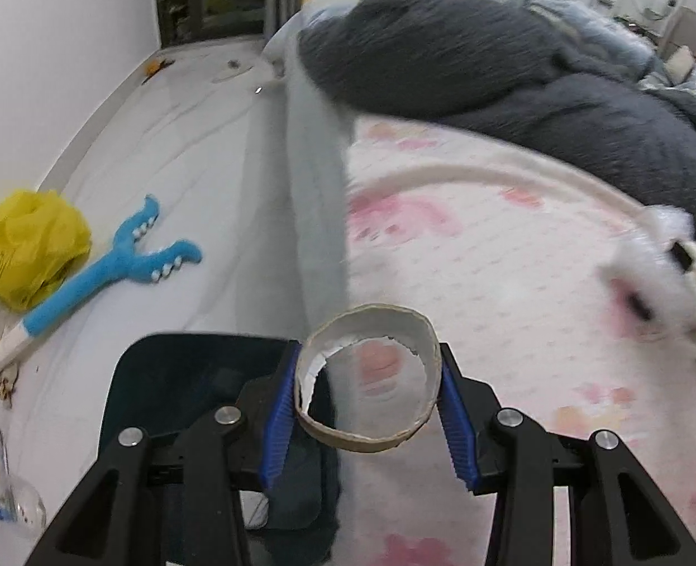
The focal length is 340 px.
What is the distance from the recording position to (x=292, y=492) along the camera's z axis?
1.502 ft

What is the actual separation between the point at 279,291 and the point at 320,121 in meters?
0.412

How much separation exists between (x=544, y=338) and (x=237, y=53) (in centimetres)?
204.5

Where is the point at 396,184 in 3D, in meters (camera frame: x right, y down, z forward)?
(0.030, -0.061, 0.206)

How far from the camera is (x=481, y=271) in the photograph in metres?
0.166

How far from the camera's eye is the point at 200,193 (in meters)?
0.847

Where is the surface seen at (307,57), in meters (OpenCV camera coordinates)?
(-0.042, -0.213, 0.274)

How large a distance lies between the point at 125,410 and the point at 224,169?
2.597 ft

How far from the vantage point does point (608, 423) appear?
4.37 inches

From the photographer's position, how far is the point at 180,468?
65 millimetres

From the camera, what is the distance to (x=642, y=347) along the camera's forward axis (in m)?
0.132

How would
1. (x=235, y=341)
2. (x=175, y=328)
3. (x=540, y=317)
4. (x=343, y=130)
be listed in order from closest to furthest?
1. (x=540, y=317)
2. (x=343, y=130)
3. (x=235, y=341)
4. (x=175, y=328)

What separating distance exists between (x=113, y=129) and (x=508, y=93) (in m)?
1.469

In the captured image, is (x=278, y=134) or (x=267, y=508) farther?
(x=278, y=134)

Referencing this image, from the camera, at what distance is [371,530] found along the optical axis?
14.5 centimetres

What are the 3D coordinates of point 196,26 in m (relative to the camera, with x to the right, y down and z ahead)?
(-1.000, -1.599, 1.572)

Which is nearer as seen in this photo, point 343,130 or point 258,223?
point 343,130

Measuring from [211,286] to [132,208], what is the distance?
39.8 centimetres

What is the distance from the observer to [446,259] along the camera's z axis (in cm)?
17.5

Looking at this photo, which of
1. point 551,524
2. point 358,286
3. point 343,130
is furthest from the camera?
point 343,130

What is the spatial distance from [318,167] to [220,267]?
1.532ft

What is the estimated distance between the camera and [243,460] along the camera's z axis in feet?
0.220

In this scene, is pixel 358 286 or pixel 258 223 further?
pixel 258 223
